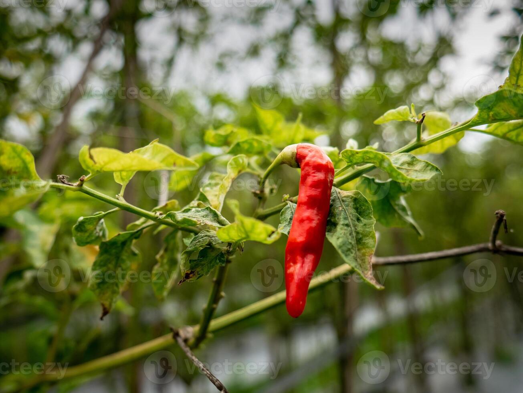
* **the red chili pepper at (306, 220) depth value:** 12.0 cm
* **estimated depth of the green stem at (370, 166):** 13.1 cm
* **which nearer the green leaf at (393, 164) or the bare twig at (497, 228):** the green leaf
